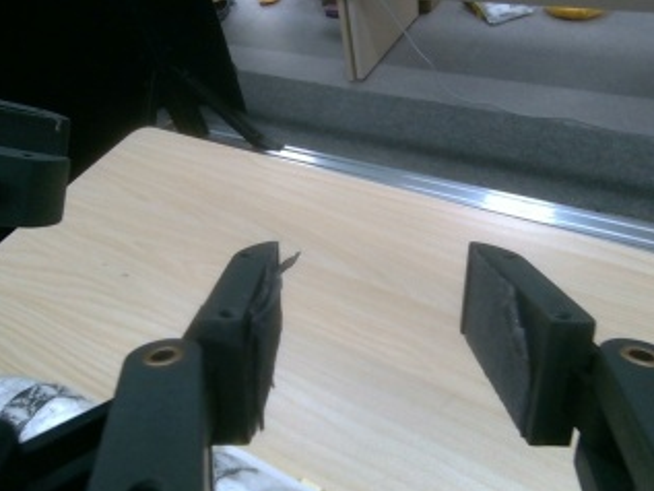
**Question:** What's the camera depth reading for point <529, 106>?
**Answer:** about 1.488m

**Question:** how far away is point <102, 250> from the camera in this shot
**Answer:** about 0.479m

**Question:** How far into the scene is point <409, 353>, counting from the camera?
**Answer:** about 0.348m

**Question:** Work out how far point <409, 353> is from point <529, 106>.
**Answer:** about 1.406m

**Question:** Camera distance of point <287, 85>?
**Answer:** about 1.799m

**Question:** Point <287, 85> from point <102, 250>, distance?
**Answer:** about 1.472m

